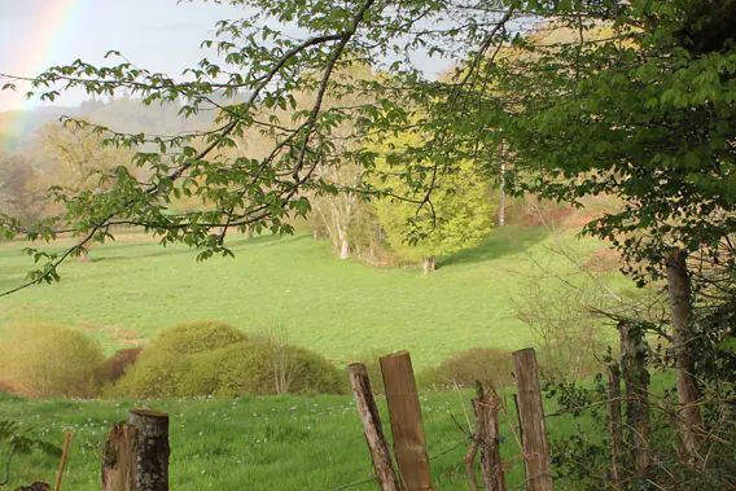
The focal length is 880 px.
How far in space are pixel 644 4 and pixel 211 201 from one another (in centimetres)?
371

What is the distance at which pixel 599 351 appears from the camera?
18746mm

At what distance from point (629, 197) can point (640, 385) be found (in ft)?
7.84

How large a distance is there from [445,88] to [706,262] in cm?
320

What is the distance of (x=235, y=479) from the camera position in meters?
11.2

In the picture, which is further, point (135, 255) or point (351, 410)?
point (135, 255)

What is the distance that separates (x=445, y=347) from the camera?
33.2 meters

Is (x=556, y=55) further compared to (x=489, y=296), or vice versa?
(x=489, y=296)

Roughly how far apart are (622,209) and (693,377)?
204 cm

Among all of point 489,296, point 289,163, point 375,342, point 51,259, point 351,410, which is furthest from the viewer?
point 489,296

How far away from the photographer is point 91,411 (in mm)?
16590

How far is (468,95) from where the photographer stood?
8.77 m

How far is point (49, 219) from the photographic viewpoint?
235 inches

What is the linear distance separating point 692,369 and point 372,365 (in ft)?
72.7

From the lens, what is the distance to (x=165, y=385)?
78.9 feet

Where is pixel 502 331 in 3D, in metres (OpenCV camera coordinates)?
(5.47, 3.49, 35.71)

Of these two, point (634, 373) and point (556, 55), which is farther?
point (556, 55)

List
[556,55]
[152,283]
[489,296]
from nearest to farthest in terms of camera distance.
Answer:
[556,55] → [489,296] → [152,283]

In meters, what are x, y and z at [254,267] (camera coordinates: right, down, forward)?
(-7.22, 1.44, 56.69)

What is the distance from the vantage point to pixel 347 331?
128 feet

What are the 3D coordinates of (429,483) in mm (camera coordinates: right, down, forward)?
(283, 1093, 3989)

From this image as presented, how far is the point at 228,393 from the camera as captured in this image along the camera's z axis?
2334 cm

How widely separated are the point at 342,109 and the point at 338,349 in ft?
96.0
